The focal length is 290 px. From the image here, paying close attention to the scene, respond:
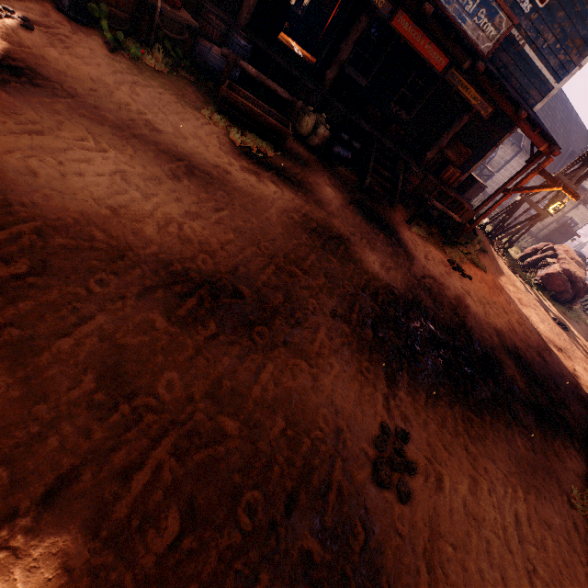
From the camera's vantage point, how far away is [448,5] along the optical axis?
682cm

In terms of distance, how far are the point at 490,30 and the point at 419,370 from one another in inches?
341

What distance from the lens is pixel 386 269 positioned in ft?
18.5

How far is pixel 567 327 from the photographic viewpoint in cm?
1233

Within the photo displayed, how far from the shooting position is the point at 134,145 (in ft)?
12.1

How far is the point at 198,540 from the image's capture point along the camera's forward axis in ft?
5.52

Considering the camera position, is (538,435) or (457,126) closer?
(538,435)

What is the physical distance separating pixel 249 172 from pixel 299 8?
109ft

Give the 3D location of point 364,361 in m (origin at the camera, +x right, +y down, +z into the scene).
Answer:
(0.84, 0.80, 3.50)

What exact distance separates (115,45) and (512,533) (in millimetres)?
8488

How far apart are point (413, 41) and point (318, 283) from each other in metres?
7.43

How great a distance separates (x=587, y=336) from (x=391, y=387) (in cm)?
1607

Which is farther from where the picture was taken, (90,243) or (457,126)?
(457,126)

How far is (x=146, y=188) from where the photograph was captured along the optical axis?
3.28 m

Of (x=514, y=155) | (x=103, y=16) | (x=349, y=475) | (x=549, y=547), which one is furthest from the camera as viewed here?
(x=514, y=155)

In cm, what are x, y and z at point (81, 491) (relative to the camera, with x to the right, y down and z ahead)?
(-112, 105, 155)

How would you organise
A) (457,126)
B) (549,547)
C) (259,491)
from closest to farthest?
(259,491) → (549,547) → (457,126)

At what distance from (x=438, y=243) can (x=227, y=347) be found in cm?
848

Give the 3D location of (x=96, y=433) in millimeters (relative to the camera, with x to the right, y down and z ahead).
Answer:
(-1157, 813, 1718)

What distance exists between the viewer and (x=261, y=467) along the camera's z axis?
83.4 inches

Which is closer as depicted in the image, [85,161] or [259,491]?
[259,491]

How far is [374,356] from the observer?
12.1 feet

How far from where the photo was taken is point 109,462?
169 cm
